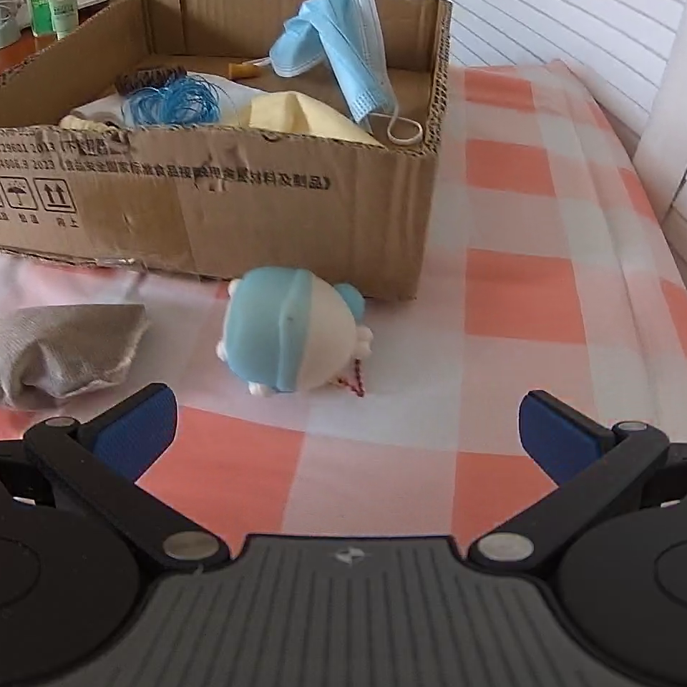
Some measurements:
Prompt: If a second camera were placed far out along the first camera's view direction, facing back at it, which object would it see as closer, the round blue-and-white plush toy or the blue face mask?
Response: The blue face mask.

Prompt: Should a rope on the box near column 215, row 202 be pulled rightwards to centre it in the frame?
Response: Yes.

